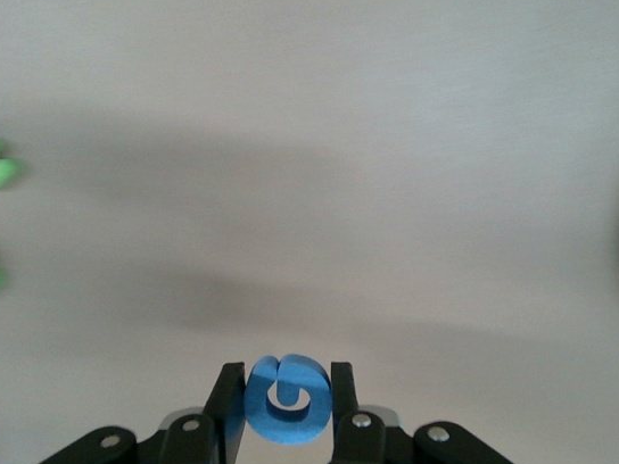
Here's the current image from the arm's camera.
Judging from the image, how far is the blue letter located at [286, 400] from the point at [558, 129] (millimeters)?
Approximately 195 mm

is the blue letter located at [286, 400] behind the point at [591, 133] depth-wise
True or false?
False

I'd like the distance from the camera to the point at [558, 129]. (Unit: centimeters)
Approximately 22.9 cm

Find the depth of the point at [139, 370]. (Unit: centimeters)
Approximately 26.2 cm

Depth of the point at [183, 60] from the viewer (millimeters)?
Approximately 221 mm

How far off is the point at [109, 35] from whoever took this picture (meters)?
Approximately 0.218 m

